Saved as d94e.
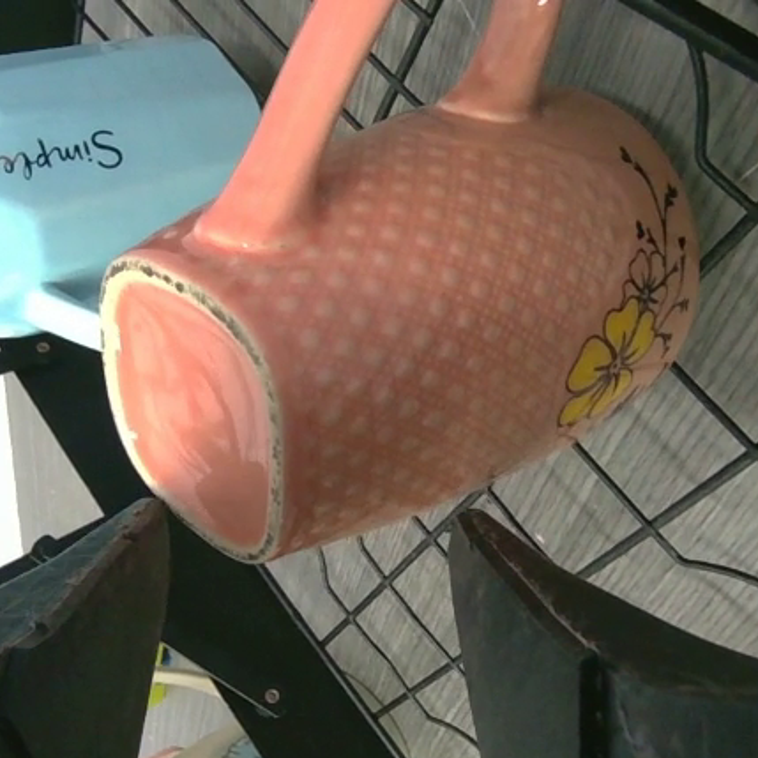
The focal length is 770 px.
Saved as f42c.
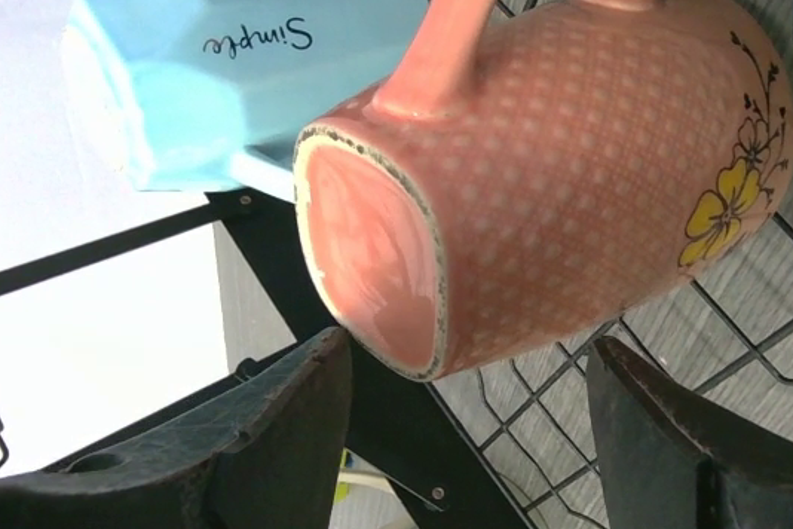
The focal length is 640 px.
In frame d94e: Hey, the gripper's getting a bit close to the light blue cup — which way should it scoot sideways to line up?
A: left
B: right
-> A
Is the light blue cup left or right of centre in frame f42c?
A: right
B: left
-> B
